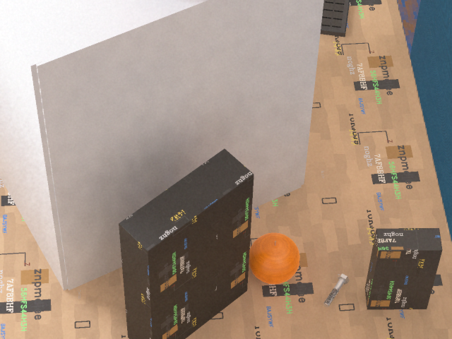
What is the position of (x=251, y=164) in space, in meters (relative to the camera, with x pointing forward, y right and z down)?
(2.034, 0.039, -0.007)

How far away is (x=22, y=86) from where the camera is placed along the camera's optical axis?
1.711m

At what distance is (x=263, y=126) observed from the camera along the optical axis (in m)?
1.971

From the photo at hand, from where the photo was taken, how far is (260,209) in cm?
213.1

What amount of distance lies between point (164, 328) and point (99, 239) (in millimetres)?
171

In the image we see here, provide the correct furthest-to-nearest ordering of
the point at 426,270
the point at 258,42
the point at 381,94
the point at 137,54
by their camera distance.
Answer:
the point at 381,94, the point at 426,270, the point at 258,42, the point at 137,54

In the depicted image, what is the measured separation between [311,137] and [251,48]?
43.4 cm

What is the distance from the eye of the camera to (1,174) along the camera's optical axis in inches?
84.33

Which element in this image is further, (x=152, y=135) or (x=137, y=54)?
(x=152, y=135)

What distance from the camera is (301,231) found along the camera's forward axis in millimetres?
2106

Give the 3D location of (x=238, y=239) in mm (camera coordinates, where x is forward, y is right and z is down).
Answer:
(1896, 18, 99)

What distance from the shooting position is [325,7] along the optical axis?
2379 millimetres

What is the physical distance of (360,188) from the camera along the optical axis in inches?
84.99

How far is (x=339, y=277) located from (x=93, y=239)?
1.255 ft

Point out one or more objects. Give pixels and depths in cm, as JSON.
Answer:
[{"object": "bolt", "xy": [336, 289], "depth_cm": 202.8}]

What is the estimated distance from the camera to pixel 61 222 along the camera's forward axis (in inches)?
74.48

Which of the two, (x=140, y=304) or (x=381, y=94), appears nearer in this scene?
(x=140, y=304)

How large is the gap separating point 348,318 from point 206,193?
369 millimetres
